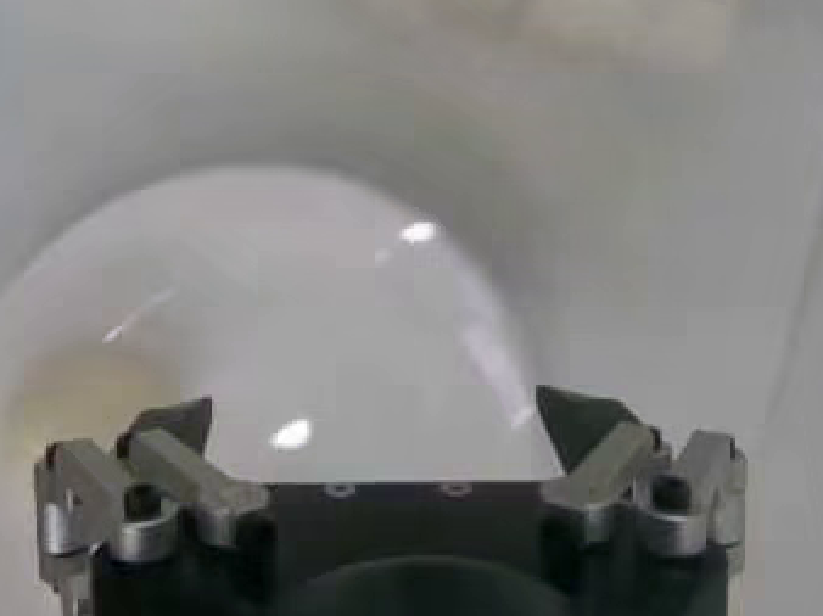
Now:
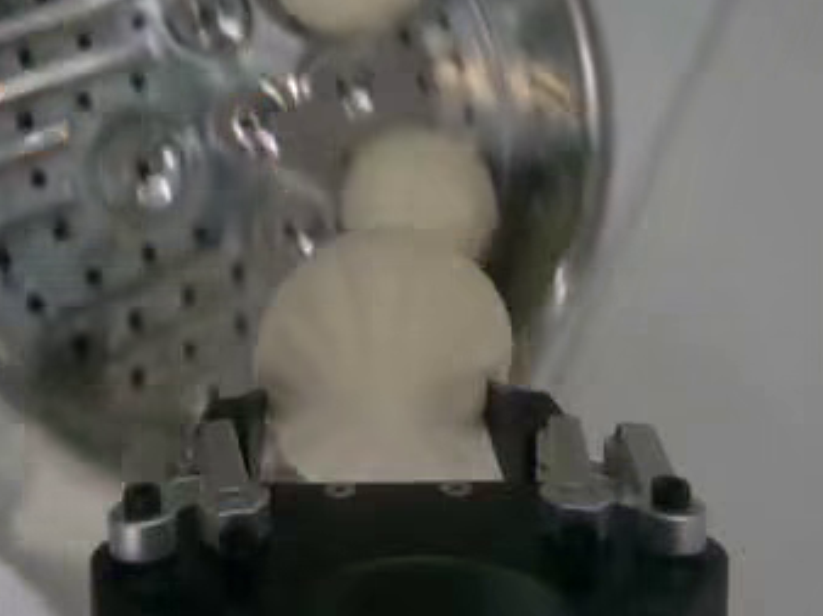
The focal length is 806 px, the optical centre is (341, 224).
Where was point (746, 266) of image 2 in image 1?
out of view
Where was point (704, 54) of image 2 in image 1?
out of view
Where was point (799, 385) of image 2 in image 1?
out of view
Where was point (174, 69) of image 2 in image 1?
out of view
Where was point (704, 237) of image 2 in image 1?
out of view
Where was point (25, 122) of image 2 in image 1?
out of view
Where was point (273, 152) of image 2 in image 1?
out of view
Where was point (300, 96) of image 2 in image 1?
out of view
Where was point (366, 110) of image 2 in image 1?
out of view
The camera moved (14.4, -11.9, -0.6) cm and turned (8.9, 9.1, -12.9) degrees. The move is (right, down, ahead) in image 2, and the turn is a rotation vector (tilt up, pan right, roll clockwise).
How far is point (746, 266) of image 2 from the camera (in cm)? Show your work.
In image 1: out of view, so can't triangulate
Estimated depth ≈ 55.1 cm
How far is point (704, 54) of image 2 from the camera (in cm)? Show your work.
In image 1: out of view, so can't triangulate
Estimated depth ≈ 69.0 cm
